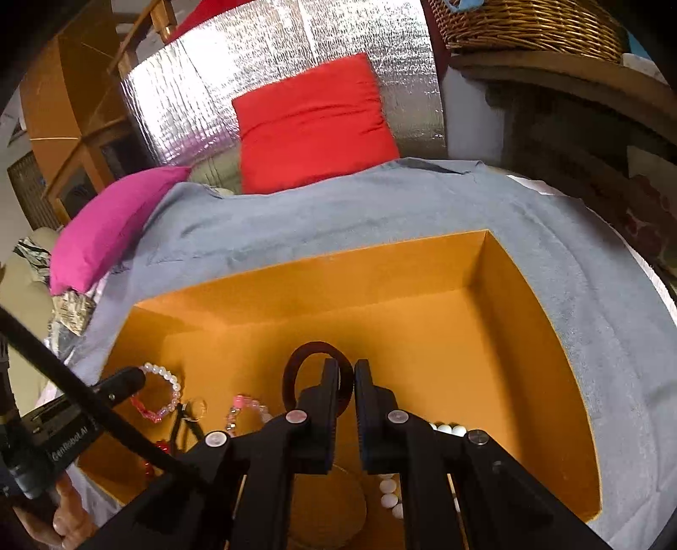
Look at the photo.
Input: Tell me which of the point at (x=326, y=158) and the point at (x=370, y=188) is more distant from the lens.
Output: The point at (x=326, y=158).
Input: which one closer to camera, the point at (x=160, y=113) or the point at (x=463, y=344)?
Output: The point at (x=463, y=344).
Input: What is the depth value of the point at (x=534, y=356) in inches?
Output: 4.9 inches.
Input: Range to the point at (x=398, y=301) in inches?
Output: 8.7 inches.
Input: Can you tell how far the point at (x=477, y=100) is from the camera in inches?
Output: 22.2 inches.
